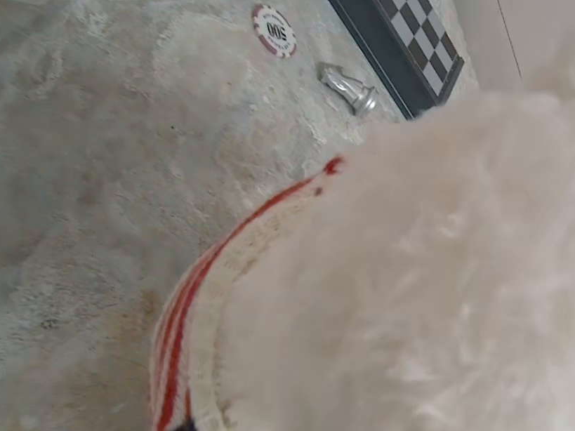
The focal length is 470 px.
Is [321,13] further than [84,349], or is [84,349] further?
[321,13]

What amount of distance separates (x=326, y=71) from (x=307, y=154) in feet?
0.27

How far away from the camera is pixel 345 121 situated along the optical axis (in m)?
0.44

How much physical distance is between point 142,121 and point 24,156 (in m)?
0.07

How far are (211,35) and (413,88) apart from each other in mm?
218

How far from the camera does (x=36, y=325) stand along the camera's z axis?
0.25m

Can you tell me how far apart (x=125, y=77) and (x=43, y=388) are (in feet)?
0.55

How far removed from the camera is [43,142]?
27.8 centimetres

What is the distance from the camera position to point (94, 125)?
0.30 metres

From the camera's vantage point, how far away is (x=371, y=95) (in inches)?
16.94

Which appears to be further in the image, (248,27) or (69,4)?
(248,27)

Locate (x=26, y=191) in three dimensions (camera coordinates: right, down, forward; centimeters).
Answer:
(-11.7, -0.9, 26.6)

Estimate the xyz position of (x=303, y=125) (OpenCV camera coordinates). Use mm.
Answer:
(17, -67, 402)

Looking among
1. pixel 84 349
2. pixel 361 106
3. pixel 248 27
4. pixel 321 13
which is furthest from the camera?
pixel 321 13

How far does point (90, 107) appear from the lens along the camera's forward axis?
0.30 metres

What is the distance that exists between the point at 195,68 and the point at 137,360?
184 millimetres

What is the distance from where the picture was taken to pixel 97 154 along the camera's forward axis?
0.29 metres

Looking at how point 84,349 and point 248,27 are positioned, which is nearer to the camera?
point 84,349

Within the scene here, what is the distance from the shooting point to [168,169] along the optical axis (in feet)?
1.03

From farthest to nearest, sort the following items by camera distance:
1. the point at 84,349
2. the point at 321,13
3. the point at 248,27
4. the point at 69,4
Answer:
the point at 321,13, the point at 248,27, the point at 69,4, the point at 84,349

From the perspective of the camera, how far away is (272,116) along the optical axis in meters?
0.38

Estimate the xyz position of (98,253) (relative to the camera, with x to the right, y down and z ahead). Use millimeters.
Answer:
(-91, 20, 274)

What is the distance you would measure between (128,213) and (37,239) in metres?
0.04
